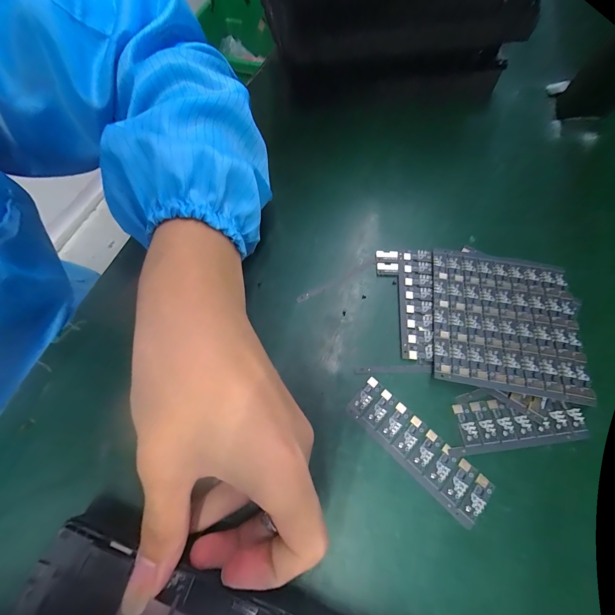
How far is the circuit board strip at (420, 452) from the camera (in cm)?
19.0
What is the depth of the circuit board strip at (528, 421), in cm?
19.7
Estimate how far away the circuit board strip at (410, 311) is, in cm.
23.2
